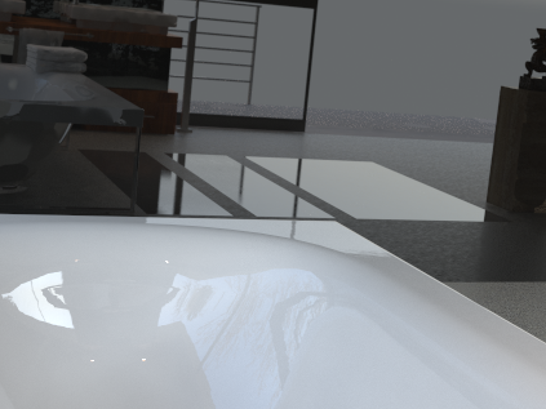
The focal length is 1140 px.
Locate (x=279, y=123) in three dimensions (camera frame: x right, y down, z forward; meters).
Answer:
(0.03, -0.31, 4.32)

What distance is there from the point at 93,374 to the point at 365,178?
1983 mm

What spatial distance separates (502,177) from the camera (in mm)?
4704

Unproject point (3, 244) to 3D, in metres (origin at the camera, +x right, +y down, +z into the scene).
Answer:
(-0.62, 0.09, 2.70)

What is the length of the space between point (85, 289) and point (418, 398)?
93 centimetres

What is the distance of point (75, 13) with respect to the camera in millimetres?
3993

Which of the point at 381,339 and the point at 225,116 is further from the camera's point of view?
the point at 225,116

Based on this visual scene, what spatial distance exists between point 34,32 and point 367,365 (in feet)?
6.73

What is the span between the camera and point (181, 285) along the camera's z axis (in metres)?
2.84

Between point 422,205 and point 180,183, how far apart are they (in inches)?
40.0

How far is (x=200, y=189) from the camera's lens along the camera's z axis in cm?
428

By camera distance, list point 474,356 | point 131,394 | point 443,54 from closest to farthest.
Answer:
point 474,356
point 131,394
point 443,54

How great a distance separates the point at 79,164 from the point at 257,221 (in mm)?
1229

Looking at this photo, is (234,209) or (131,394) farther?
(234,209)

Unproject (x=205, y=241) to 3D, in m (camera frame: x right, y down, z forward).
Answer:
(-0.17, 0.09, 2.88)

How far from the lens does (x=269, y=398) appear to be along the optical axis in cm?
269

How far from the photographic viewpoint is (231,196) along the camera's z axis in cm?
433

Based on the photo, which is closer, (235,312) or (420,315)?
(420,315)

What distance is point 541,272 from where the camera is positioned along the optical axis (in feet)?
16.0

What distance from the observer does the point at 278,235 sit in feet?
9.61

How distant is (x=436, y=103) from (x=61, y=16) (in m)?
1.51

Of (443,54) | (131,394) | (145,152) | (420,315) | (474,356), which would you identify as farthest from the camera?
(443,54)

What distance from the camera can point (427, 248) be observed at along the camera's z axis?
4653 millimetres
